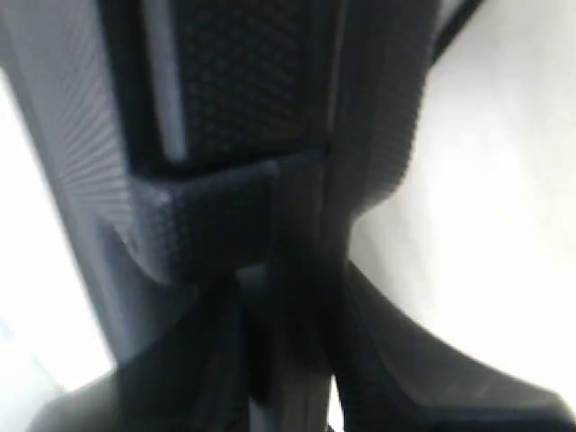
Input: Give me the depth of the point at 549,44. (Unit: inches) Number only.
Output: 6.8
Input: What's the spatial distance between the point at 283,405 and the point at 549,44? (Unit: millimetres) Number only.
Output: 162
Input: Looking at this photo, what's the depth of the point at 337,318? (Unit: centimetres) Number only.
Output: 9.5
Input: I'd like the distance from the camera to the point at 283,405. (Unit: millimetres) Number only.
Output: 101
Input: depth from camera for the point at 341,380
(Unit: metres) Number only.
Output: 0.101
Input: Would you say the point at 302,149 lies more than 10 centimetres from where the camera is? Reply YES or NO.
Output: NO
